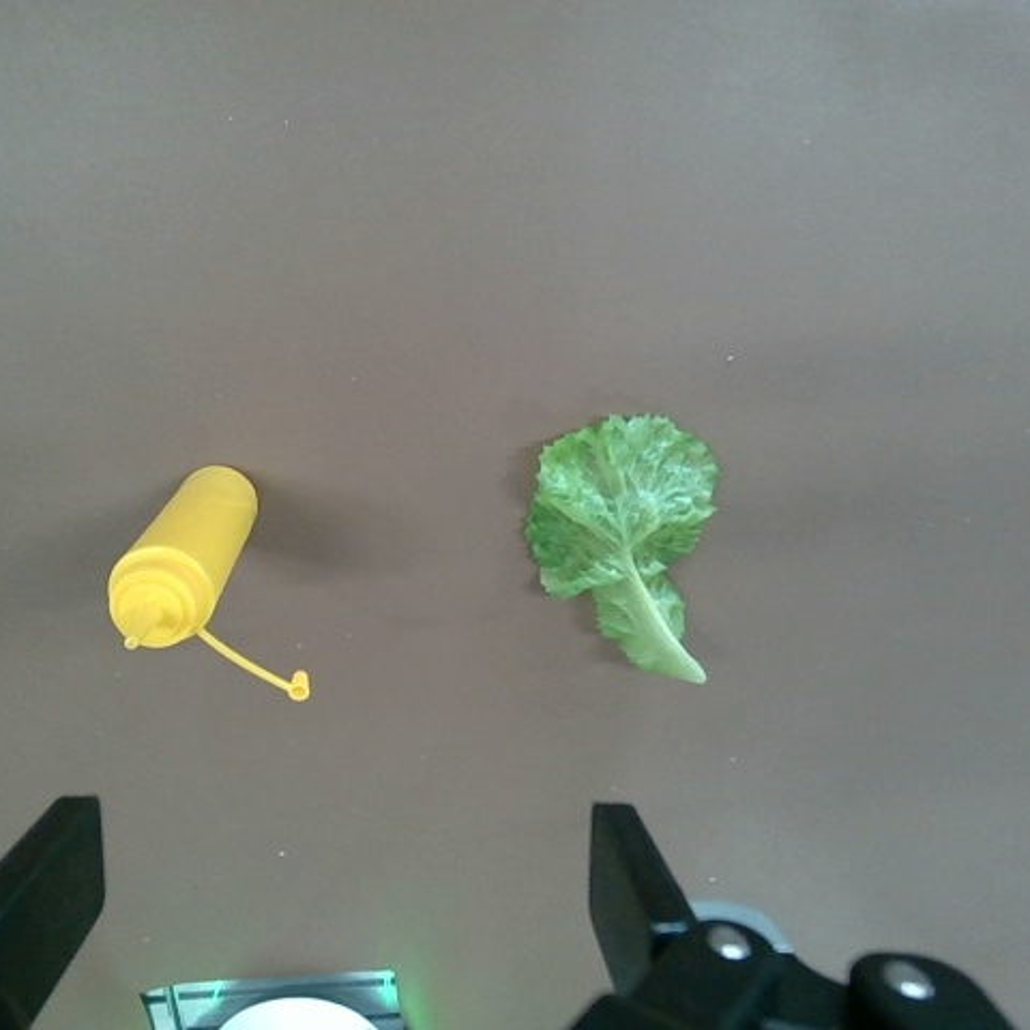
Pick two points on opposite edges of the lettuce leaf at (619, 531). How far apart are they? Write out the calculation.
True size: about 13.7 cm
Edge pixels: (613, 637), (627, 417)
Size in the image = sqrt((627 - 613)^2 + (637 - 417)^2) = 220 px
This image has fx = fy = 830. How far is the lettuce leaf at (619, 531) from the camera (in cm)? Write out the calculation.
Depth = focal length * true size / size in the image = 830 * 13.7 / 220 = 51.7 cm
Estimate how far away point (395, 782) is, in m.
0.577
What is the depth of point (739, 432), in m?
0.495
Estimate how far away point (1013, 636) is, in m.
0.548
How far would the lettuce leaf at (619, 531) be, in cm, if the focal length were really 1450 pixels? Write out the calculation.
Depth = focal length * true size / size in the image = 1450 * 13.7 / 220 = 90.3 cm
